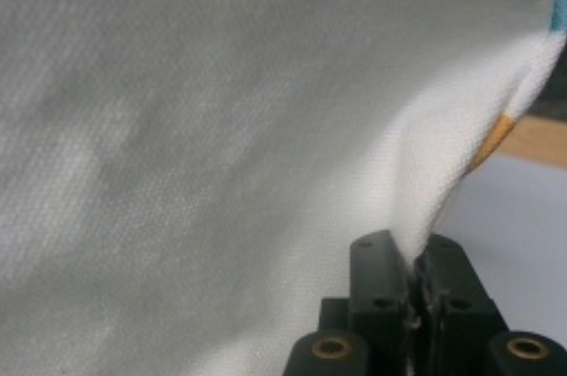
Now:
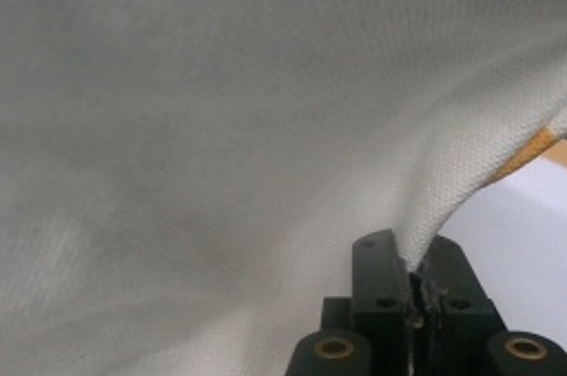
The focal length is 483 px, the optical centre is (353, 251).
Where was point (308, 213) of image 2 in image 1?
out of view
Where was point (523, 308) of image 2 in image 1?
hidden
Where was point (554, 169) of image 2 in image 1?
[555, 175]
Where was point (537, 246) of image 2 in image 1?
[544, 285]
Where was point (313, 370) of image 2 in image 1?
on the gripper
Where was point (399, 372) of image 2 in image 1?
on the gripper
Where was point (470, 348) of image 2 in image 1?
on the gripper
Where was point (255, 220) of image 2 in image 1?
out of view
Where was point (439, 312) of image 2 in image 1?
on the gripper
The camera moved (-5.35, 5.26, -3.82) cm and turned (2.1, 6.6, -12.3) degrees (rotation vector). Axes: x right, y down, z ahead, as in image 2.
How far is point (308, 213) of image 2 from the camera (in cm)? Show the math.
Same point in image 1: out of view, so can't triangulate
Estimated depth ≈ 16.2 cm
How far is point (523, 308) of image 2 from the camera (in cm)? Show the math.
Same point in image 1: hidden, so can't triangulate
Estimated depth ≈ 28.8 cm
